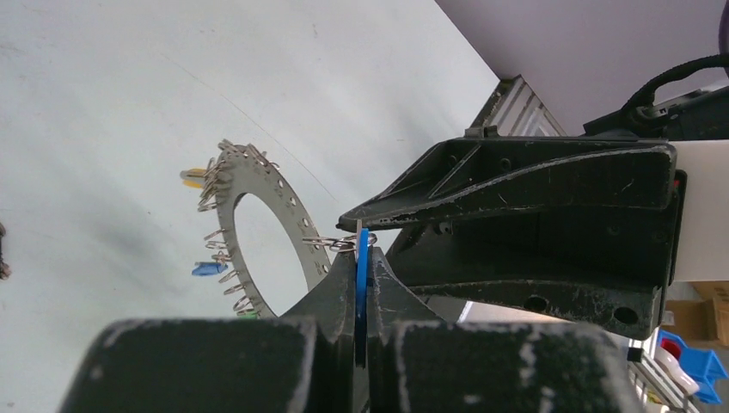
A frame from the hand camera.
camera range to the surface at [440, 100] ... 61cm
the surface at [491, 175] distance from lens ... 18cm
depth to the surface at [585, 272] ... 16cm
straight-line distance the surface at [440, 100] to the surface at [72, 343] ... 56cm
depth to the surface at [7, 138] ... 33cm
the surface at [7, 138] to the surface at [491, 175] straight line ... 41cm
